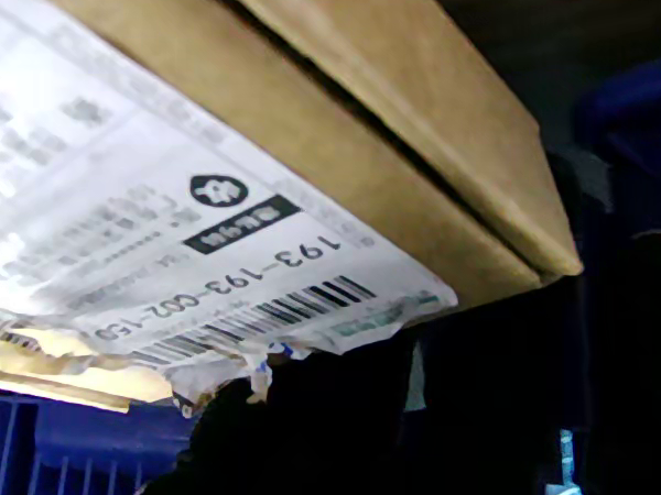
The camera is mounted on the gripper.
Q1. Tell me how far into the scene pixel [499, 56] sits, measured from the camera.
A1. 180 mm

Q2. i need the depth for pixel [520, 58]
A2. 181 mm

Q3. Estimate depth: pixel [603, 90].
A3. 173 mm

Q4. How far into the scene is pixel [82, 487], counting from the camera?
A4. 195 mm

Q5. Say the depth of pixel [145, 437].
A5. 190 mm

